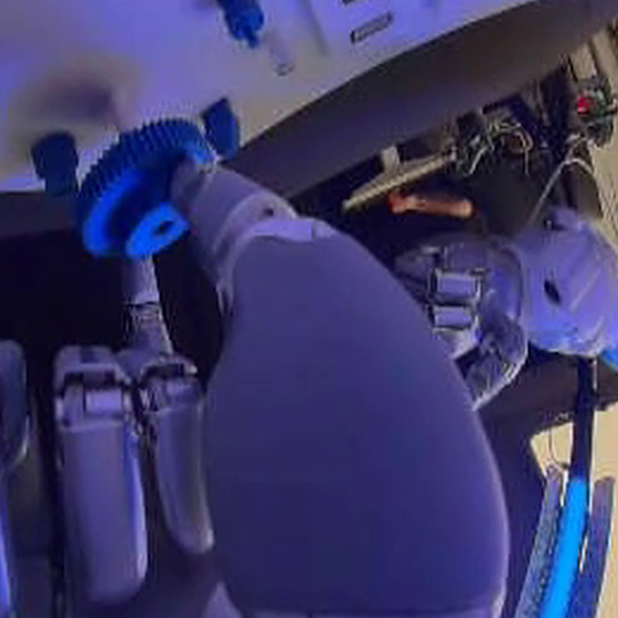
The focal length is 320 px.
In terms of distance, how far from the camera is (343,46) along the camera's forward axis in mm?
159

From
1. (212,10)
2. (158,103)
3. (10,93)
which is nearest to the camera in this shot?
(10,93)

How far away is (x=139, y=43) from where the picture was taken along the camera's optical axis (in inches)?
3.65

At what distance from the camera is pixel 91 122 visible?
117 millimetres

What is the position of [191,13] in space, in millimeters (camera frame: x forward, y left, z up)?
(94, 38, 88)

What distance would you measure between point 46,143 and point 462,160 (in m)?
1.49

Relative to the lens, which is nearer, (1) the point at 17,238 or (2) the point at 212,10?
(2) the point at 212,10

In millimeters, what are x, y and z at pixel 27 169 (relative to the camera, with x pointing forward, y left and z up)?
(112, 137, 59)

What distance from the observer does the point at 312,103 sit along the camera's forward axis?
233 mm

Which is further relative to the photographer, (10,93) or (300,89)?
(300,89)

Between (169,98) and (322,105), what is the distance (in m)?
0.15

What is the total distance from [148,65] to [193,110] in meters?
0.06

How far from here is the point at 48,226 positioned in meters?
0.20

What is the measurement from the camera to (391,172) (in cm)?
146.8

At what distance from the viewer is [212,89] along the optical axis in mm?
151

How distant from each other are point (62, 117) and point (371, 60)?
188 mm

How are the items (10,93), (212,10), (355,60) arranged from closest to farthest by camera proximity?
(10,93), (212,10), (355,60)

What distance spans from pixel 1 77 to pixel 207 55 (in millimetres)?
87

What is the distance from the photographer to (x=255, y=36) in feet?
0.33

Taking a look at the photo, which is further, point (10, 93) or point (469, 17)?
point (469, 17)

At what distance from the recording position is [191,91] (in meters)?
0.14

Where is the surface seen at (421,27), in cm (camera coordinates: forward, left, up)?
(16.8, -7.6, 13.5)

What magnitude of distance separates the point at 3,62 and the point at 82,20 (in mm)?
28
